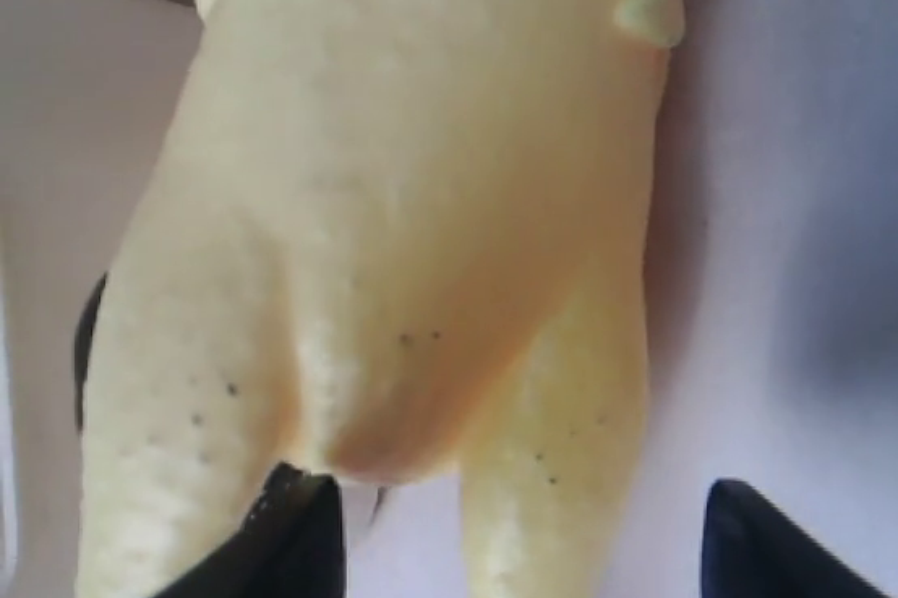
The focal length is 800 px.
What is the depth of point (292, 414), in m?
0.117
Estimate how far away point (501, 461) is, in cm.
12.6
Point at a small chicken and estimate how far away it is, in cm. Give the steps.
Pixel: (376, 274)
Opposite edges: (101, 310), (646, 363)
Apparent size = √((646 − 101)² + (363 − 310)²) = 548 px
True size ≈ 8.5 cm
Depth = focal length × true size ÷ apparent size = 800 × 8.5 ÷ 548 = 12.4 cm
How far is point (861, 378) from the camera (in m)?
0.142
